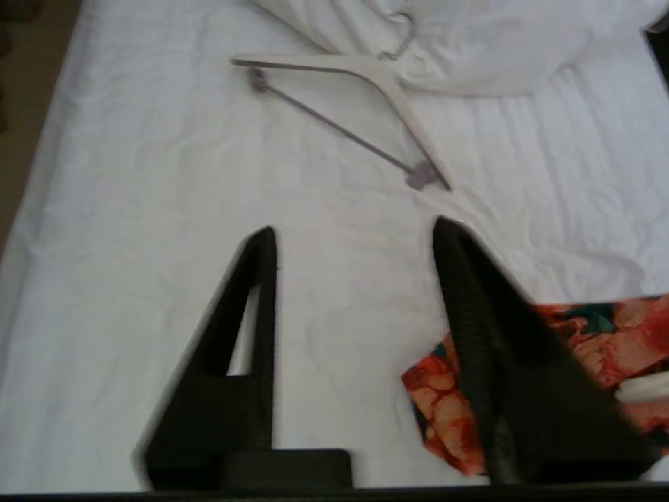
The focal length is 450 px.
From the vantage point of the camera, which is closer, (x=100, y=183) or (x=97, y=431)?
(x=97, y=431)

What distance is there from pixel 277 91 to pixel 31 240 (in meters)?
0.46

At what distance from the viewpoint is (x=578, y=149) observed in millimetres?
864

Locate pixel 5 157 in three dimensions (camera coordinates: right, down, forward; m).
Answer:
(-0.994, -0.281, 1.319)

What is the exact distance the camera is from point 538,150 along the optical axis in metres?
0.85

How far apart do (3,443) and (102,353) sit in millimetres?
139

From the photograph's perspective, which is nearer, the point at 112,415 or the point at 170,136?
the point at 112,415

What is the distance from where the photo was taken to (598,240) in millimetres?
769

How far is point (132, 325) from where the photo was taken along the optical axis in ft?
1.92

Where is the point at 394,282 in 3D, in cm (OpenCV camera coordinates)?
(9.0, 4.7, 68.8)

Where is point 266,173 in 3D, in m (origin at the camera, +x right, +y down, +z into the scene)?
(-0.110, -0.124, 0.727)

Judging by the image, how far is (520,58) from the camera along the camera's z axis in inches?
32.93

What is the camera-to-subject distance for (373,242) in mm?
710

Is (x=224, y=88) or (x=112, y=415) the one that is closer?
(x=112, y=415)

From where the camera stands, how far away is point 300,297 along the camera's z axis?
2.126 feet

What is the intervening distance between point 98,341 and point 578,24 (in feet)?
3.10

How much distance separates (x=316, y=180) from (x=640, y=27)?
0.74 meters

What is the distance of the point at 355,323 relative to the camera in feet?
2.12

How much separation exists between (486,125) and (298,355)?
1.831 ft

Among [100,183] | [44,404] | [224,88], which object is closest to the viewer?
[44,404]

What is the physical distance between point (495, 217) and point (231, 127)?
0.47 m

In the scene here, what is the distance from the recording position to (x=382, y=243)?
714 mm

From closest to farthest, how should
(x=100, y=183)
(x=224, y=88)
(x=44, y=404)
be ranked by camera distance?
(x=44, y=404)
(x=100, y=183)
(x=224, y=88)
